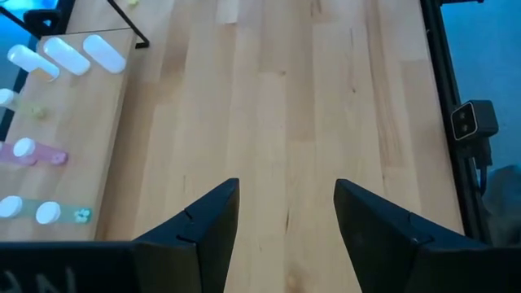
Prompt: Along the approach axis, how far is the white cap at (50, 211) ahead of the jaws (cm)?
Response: Looks like 17.8 cm.

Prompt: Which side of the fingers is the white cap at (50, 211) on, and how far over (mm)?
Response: About 274 mm left, I think.

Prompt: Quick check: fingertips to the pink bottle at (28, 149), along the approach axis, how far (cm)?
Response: Roughly 23.3 cm.

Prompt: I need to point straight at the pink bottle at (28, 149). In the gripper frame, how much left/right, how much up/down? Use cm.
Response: Move the gripper 32.9 cm left and 6.6 cm down.

